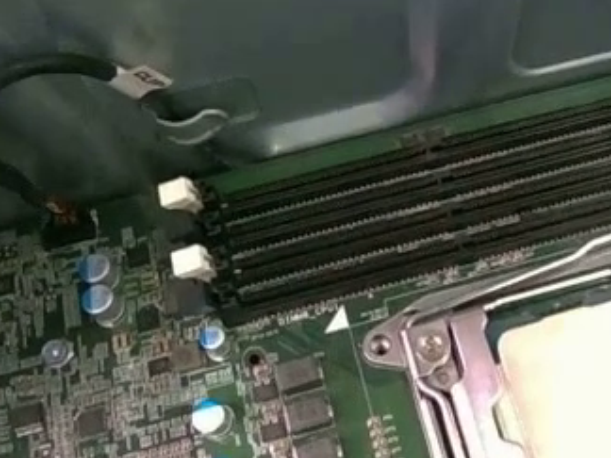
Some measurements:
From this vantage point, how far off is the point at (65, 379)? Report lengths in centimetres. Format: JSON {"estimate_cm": 20.1}
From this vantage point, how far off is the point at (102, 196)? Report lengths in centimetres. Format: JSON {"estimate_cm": 22.2}
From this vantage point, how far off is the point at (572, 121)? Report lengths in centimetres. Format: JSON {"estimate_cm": 20.7}
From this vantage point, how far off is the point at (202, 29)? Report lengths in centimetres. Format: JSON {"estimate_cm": 17.6}
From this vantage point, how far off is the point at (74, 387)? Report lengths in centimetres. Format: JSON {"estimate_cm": 20.0}
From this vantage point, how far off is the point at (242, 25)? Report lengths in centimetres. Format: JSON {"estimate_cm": 17.7}
